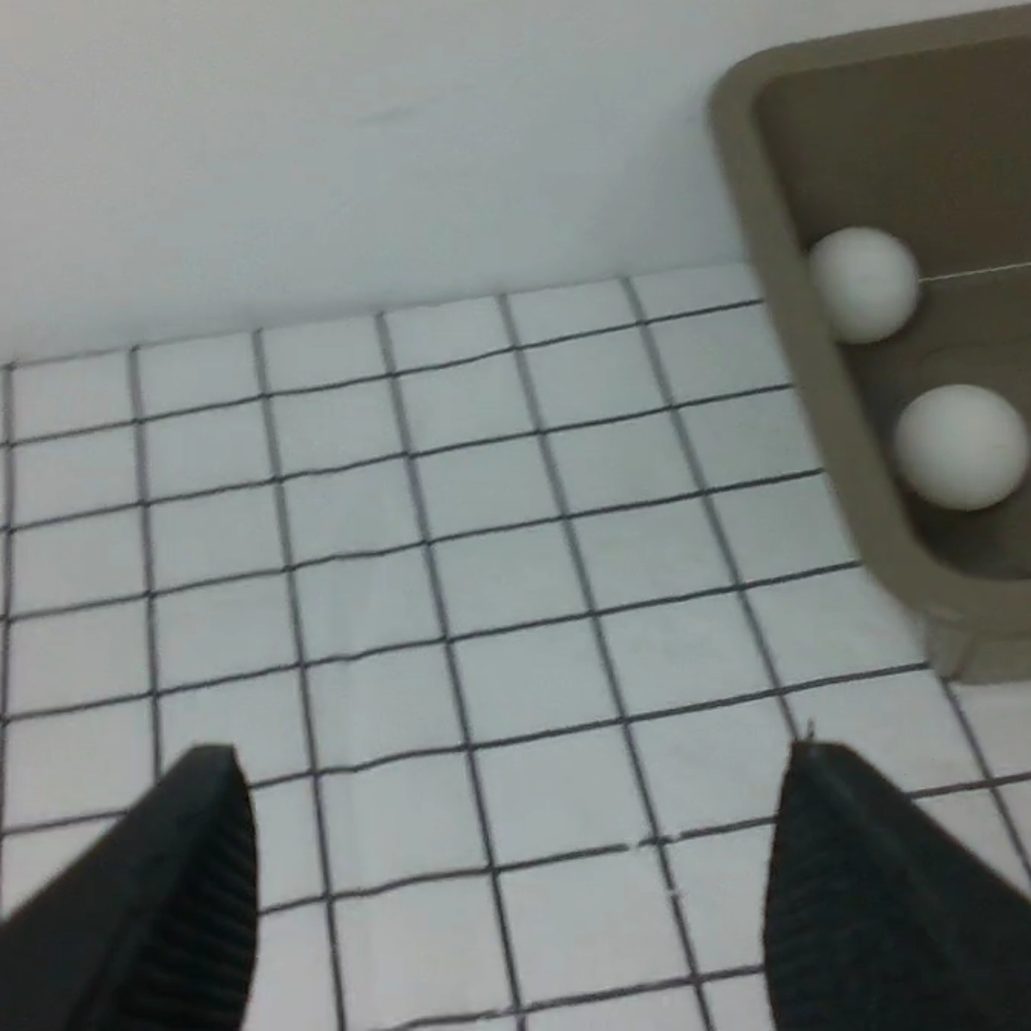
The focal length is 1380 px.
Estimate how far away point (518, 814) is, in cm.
38.7
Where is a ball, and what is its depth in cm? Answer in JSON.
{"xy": [962, 446], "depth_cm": 42.3}
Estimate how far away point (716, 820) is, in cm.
38.3
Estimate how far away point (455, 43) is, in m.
0.450
